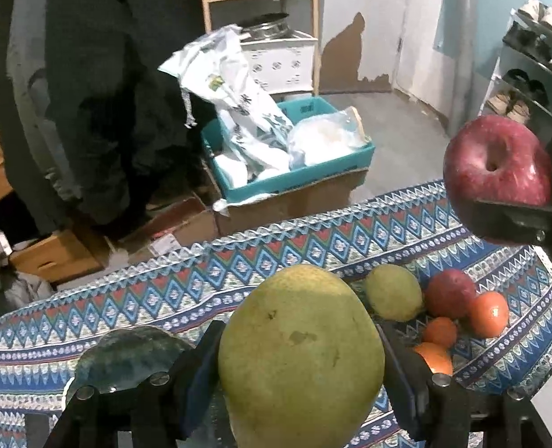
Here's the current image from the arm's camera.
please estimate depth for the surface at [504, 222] roughly 89 millimeters
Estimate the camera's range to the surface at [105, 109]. roughly 393 millimeters
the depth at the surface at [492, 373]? roughly 236 millimeters
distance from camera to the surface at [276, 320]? roughly 77 millimeters
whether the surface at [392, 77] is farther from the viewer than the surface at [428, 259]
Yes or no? yes
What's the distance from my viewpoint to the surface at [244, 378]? roughly 70 millimeters
